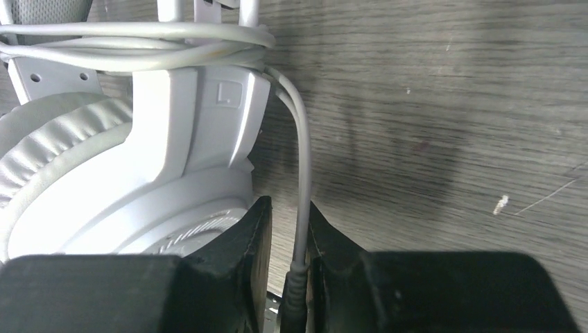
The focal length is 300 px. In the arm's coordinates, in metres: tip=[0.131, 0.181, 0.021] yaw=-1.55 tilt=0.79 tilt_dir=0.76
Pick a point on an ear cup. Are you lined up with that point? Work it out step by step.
Ear cup: pixel (82, 128)
Where the gripper would land, going straight down: (298, 197)
Gap right in the picture: about -0.039 m
Gap up in the picture: about 0.045 m
Picture right, in the arm's axes = (cos(yaw), sin(yaw)) = (cos(-1.55), sin(-1.55)) = (0.021, -1.000)
Picture up, in the arm's axes = (-sin(yaw), cos(yaw)) = (1.000, 0.021)
Move = gap right * picture right + gap up * picture up = -0.039 * (0.021, -1.000) + 0.045 * (1.000, 0.021) = (0.044, 0.040) m
Goal = tip + move = (0.131, 0.181) + (0.044, 0.040) = (0.175, 0.221) m
Distance to move = sqrt(0.044^2 + 0.040^2) = 0.059 m
Lined up (within 0.02 m)? 0.059 >= 0.02, so no
